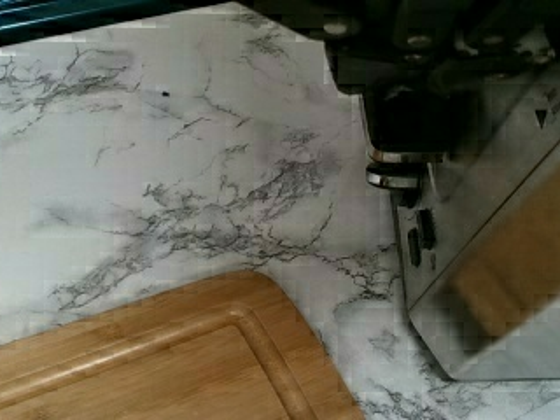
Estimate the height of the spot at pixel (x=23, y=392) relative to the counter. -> 0.019 metres.
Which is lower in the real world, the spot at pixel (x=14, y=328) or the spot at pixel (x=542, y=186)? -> The spot at pixel (x=14, y=328).
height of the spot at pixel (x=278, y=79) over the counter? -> 0.000 metres.
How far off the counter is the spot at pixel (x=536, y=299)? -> 0.099 metres.
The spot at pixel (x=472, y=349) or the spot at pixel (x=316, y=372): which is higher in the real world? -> The spot at pixel (x=472, y=349).
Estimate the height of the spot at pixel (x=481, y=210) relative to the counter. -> 0.103 metres.
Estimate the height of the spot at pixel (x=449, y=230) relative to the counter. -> 0.078 metres.
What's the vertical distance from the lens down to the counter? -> 0.239 metres.
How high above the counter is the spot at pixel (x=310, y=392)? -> 0.018 metres.
